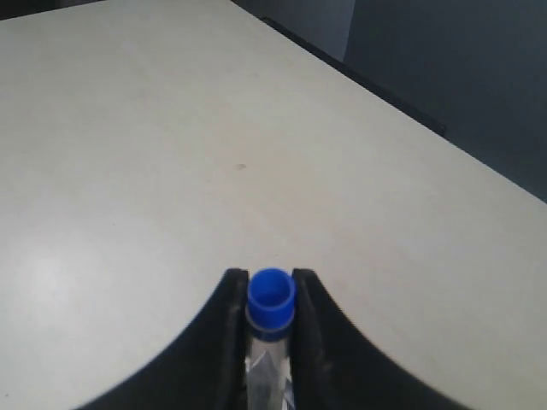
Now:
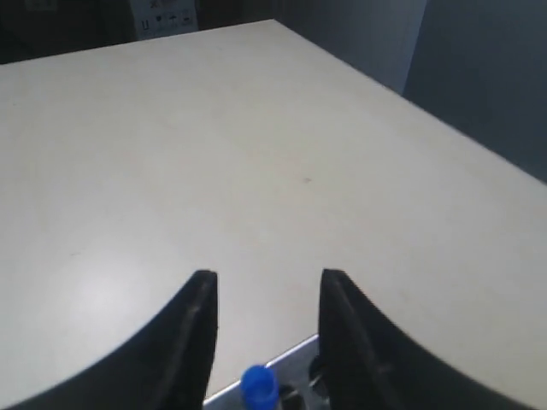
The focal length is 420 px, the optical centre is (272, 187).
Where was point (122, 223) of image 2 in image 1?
[35, 230]
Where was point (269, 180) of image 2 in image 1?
[201, 170]
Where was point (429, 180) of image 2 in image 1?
[365, 162]
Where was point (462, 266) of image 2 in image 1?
[396, 252]
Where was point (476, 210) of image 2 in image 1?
[410, 191]
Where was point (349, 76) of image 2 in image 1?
[285, 49]
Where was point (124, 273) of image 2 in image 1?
[38, 289]
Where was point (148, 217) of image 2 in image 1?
[65, 221]
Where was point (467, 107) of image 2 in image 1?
[406, 74]
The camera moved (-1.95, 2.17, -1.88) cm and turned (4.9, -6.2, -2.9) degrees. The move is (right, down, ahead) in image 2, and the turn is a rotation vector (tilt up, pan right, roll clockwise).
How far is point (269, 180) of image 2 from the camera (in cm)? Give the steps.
Match in image 1: (201, 170)
Lens distortion: small
Without the rotation = (201, 170) rotated by (-4.9, 6.2, 2.9) degrees = (247, 204)
Parallax in y = 204 − 180 = 24 px
Pixels from centre = 204 − 187 = 17 px
Depth = (focal length × move down − pixels from centre × move ahead) / parallax = (420 × 2.17 − 17 × (-1.88)) / 24 = (911.4 − (-31.96)) / 24 = 943.36 / 24 = 39.3 cm
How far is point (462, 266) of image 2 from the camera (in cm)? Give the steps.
Match in image 1: (396, 252)
Lens distortion: small
Without the rotation = (396, 252) rotated by (-4.9, 6.2, 2.9) degrees = (445, 301)
Parallax in y = 301 − 266 = 35 px
Pixels from centre = 301 − 187 = 114 px
Depth = (focal length × move down − pixels from centre × move ahead) / parallax = (420 × 2.17 − 114 × (-1.88)) / 35 = (911.4 − (-214.32)) / 35 = 1125.72 / 35 = 32.2 cm
